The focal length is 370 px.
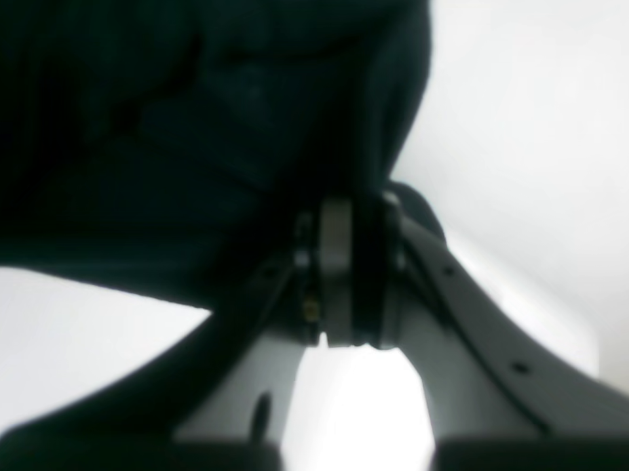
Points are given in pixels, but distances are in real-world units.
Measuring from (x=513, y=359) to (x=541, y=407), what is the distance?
1.0cm

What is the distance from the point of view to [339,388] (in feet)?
1.330

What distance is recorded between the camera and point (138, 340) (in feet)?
1.292

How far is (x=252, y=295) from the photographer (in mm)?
81

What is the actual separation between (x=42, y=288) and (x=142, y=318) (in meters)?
0.094

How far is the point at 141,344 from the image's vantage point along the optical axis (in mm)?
392

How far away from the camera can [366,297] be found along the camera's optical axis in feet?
0.331

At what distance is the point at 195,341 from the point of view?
68mm

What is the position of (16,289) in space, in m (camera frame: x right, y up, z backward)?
(-0.278, -0.051, -0.386)

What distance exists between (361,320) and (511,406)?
0.057 metres

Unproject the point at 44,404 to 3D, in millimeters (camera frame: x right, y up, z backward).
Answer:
(-231, -147, -350)

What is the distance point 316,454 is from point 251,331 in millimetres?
375

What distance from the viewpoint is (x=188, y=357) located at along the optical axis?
0.063m

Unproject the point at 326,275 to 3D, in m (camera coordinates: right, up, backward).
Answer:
(0.003, -0.010, -0.094)

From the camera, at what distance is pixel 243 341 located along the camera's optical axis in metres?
0.066

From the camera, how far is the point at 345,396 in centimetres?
40.4
